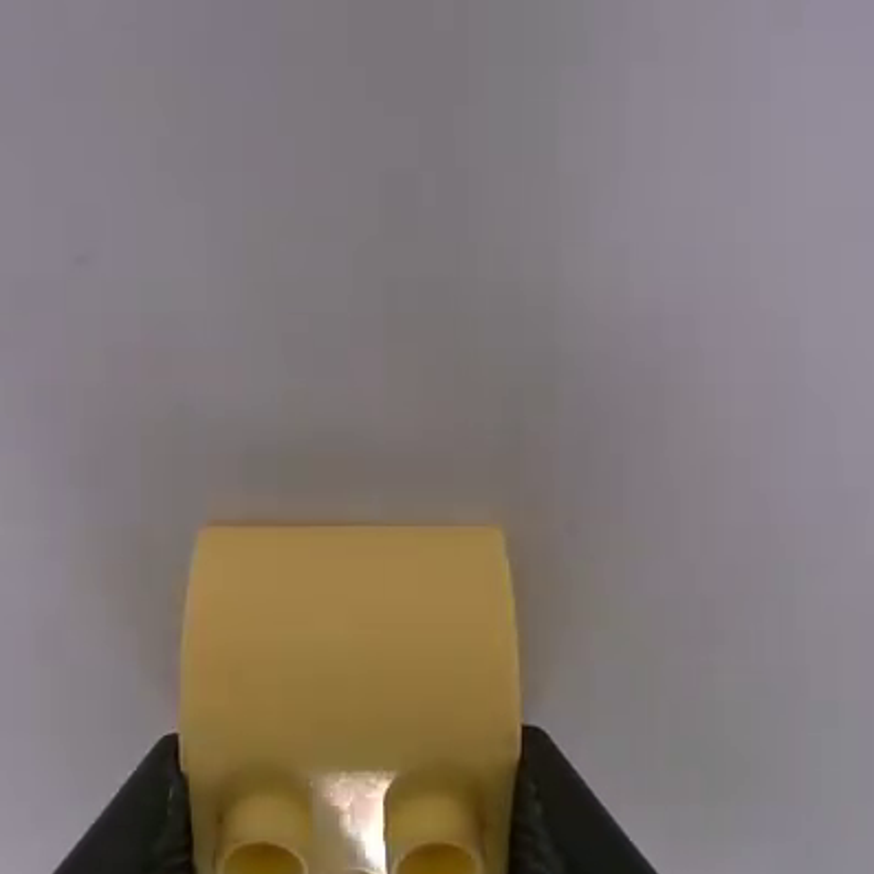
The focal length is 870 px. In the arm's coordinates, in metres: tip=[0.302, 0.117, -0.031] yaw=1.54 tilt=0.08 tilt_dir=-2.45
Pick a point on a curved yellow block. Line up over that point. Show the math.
Curved yellow block: pixel (348, 654)
Spot straight below the gripper: (356, 780)
Offset right in the image ~ -0.001 m
Offset up in the image ~ 0.021 m
Image right, in the arm's axes = (cos(yaw), sin(yaw)) = (cos(1.54), sin(1.54)) = (0.031, 1.000)
Image up, in the arm's axes = (-sin(yaw), cos(yaw)) = (-1.000, 0.031)
Move = offset right * image right + offset up * image up = -0.001 * (0.031, 1.000) + 0.021 * (-1.000, 0.031) = (-0.021, 0.000) m
Goal = tip + move = (0.302, 0.117) + (-0.021, 0.000) = (0.281, 0.117) m
Distance to move = sqrt((-0.021)**2 + 0.000**2) = 0.021 m
Lined up before the move (within 0.02 m)? 0.021 >= 0.02, so no
